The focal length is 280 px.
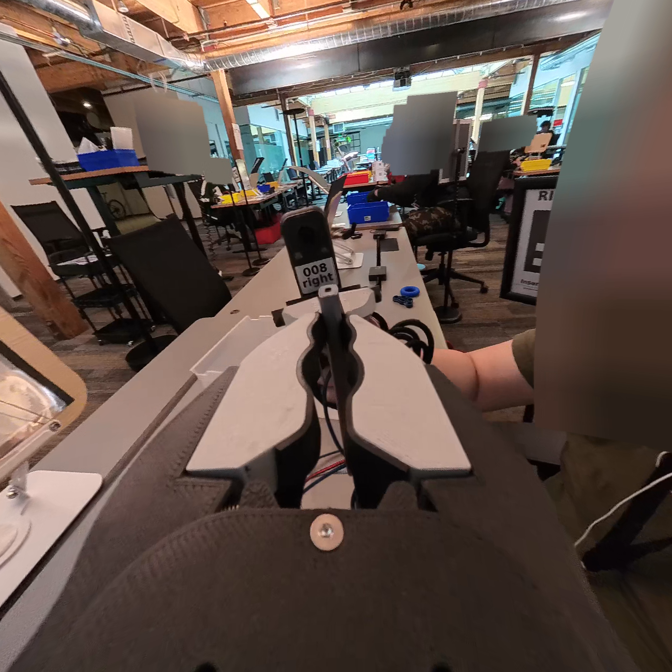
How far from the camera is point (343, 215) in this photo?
239.8 cm

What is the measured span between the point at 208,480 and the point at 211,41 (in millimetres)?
6975

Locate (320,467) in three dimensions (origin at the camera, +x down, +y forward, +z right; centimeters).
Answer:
(20.3, 43.5, -2.5)

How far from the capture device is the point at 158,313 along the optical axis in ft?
8.404

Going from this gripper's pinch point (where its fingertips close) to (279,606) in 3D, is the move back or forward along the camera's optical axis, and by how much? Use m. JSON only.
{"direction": "back", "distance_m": 0.102}

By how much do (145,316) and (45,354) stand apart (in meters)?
2.518

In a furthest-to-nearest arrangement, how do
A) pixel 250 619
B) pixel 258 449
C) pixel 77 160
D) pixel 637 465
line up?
pixel 77 160, pixel 637 465, pixel 258 449, pixel 250 619

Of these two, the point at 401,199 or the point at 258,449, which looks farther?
the point at 401,199

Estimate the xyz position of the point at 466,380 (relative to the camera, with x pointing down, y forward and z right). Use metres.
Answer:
(0.070, 0.447, 0.207)

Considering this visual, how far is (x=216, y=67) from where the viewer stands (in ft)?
15.933

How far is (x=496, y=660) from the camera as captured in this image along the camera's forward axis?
3.7 centimetres

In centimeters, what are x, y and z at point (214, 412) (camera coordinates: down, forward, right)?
(2.1, 7.7, -3.3)

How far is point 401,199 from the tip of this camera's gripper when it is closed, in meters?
2.200

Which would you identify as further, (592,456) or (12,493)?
(12,493)

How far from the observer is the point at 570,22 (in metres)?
4.256

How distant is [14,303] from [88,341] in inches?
88.10

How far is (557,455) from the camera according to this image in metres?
0.522

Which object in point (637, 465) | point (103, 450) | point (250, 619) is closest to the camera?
point (250, 619)

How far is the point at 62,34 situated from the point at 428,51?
508.7cm

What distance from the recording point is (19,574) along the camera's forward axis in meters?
0.349

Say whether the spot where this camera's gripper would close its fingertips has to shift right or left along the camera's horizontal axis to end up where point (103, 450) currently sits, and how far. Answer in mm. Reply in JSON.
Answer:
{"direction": "left", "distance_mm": 419}

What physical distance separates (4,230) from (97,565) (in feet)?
10.827

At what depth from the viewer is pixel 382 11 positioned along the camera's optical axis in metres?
4.227

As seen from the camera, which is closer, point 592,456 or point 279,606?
point 279,606

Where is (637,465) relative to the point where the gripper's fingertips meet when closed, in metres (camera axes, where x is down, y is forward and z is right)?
(0.138, 0.138, 0.302)

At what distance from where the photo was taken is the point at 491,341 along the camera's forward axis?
1.834 m

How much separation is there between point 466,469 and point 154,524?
0.066 meters
